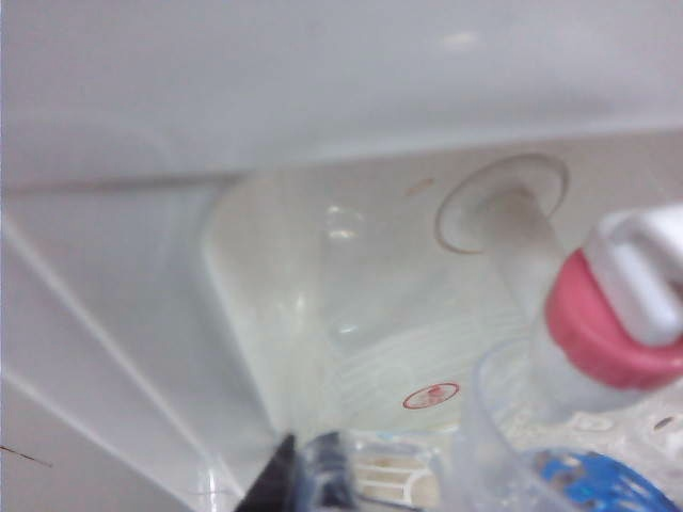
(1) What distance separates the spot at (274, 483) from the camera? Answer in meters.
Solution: The camera is 0.081 m from the spot at (274, 483).
